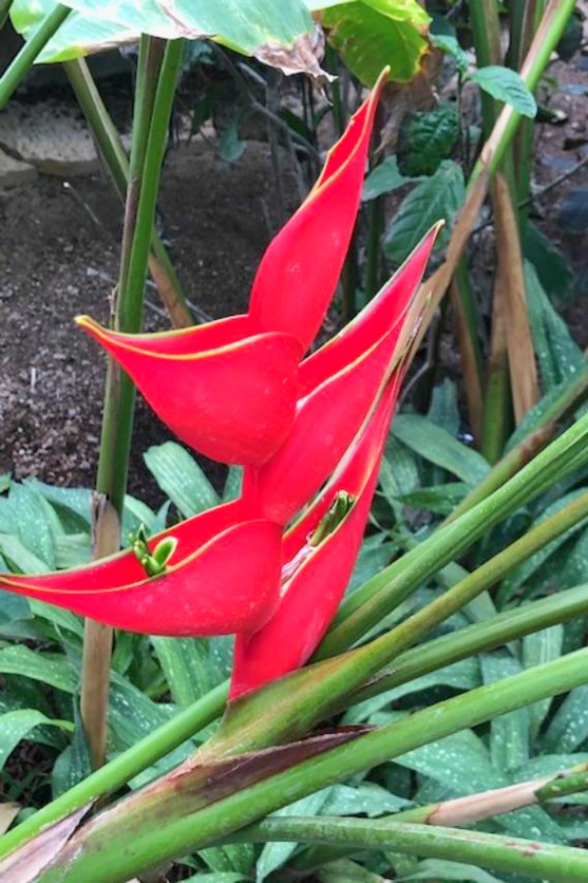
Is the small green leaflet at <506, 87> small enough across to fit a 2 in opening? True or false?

True

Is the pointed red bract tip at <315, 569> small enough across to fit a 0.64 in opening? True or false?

False

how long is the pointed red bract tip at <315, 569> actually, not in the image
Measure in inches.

Probably 7.7 in.

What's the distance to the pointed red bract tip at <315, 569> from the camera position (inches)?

Around 32.4 in.

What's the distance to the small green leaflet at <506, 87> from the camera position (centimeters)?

Roughly 126.9 cm.

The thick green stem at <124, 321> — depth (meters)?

Its depth is about 0.940 m.

